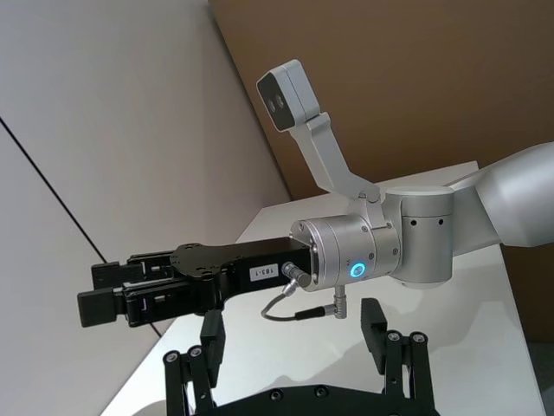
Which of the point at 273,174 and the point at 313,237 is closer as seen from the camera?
the point at 313,237

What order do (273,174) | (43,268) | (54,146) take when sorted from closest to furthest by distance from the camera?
(43,268) → (54,146) → (273,174)

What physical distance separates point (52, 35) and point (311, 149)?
1.421ft

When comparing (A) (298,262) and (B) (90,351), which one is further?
(B) (90,351)

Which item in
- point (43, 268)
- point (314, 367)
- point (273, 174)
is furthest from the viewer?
point (273, 174)

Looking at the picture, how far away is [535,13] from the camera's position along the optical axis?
53.0 cm

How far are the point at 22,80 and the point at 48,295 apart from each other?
0.274m

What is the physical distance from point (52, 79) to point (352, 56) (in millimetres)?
509

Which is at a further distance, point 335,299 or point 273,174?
point 273,174

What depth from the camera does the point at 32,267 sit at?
0.411 metres

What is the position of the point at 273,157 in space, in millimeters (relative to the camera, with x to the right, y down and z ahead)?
(-14, -121, 905)

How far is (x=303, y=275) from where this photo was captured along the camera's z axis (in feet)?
0.774

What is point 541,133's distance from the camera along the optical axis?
0.620 meters

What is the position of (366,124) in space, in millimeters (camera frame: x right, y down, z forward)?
(189, -168, 731)

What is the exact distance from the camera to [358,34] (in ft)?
2.084

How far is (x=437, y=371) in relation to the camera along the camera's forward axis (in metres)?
0.326

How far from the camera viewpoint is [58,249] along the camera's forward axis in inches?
17.32

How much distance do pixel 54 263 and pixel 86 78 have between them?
10.64 inches

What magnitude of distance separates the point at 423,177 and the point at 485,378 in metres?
0.447

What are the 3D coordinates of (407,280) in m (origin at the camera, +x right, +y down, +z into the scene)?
(0.110, 0.066, 0.291)

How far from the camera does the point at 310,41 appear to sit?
26.54 inches

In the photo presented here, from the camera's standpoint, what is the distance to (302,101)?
24.4cm

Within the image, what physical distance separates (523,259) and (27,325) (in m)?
0.913
